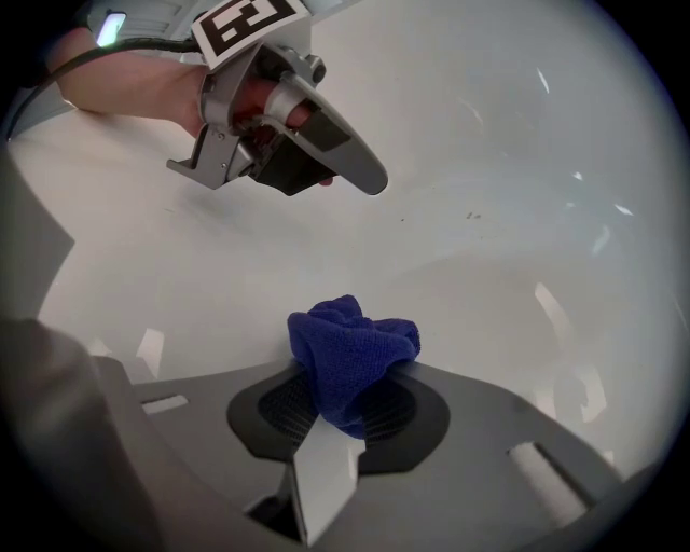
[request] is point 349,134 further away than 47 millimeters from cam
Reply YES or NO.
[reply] YES
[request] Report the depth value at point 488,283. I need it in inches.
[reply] ~5.1 inches
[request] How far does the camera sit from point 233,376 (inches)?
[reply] ~2.4 inches
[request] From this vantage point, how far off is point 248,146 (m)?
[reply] ~0.095 meters
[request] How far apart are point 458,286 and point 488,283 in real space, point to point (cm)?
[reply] ~3.0 centimeters
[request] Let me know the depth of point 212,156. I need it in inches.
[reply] ~3.4 inches
